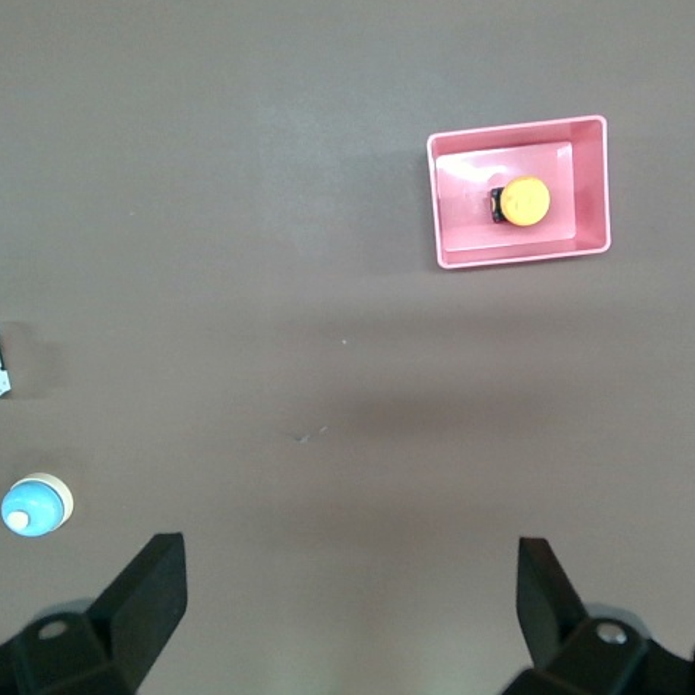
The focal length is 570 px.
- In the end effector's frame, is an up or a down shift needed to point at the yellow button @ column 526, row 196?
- up
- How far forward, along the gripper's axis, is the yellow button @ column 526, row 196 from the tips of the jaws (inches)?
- 12.0 inches
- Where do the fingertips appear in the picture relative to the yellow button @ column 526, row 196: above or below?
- below
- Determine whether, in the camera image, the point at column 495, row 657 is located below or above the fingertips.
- below
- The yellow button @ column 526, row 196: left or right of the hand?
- right
